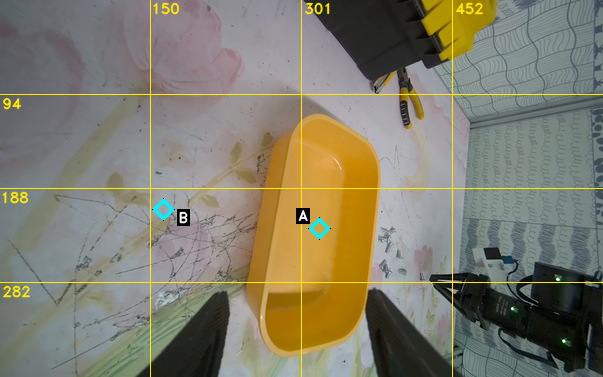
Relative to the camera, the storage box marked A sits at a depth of 319 mm.
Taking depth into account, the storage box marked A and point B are 203 mm apart.
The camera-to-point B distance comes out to 205 mm.
